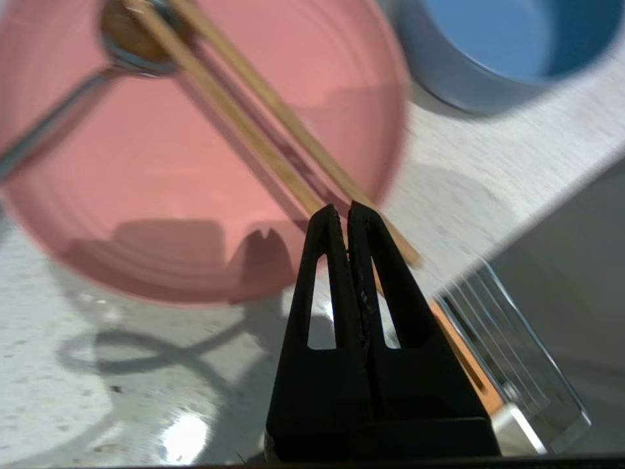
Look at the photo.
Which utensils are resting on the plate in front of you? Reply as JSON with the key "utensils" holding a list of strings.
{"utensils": ["chopsticks", "spoon"]}
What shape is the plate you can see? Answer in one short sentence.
The plate is round.
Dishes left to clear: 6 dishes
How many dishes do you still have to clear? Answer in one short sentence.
I have 6 dishes left to clear.
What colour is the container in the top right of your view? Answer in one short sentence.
The container is blue.
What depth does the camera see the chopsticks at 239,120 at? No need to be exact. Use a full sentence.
From the lens, the chopsticks at 239,120 is about 22 cm away.
